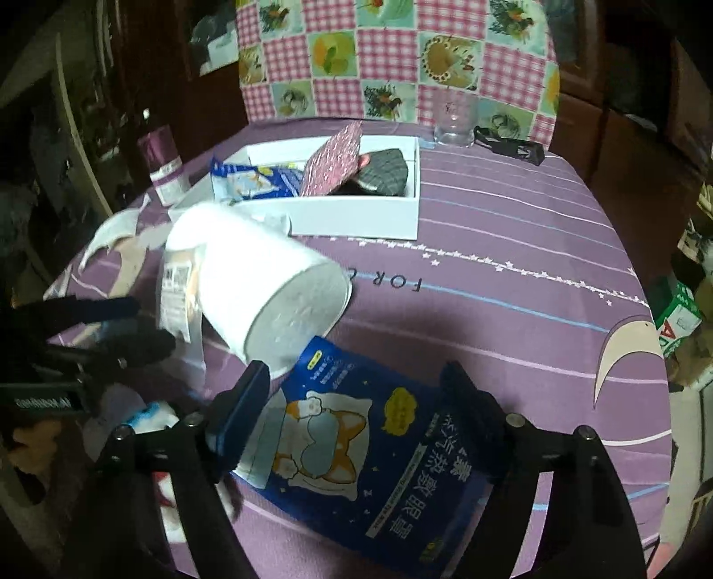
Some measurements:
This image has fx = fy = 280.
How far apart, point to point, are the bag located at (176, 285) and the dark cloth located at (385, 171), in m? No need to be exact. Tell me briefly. ~0.19 m
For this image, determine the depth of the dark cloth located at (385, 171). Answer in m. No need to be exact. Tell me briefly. Its depth is about 0.23 m.
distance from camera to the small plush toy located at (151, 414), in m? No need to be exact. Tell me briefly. It's about 0.10 m away.
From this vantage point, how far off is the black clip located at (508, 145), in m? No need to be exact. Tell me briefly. Estimated at 0.36 m.
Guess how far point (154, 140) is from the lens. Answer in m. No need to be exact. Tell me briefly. Roughly 0.27 m from the viewpoint.
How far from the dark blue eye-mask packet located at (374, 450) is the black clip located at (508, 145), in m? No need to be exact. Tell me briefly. About 0.48 m.
